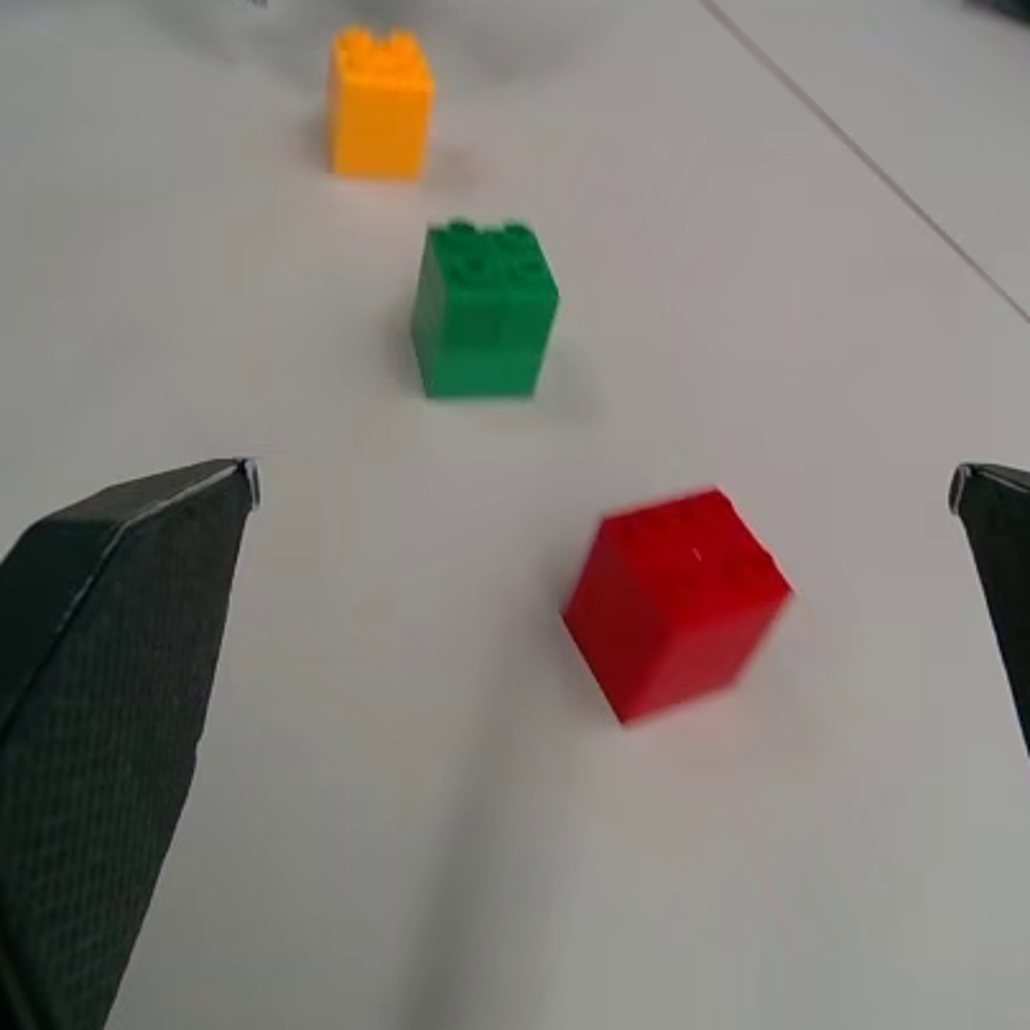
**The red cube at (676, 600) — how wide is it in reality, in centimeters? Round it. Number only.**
5

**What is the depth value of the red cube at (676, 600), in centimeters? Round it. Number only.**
20

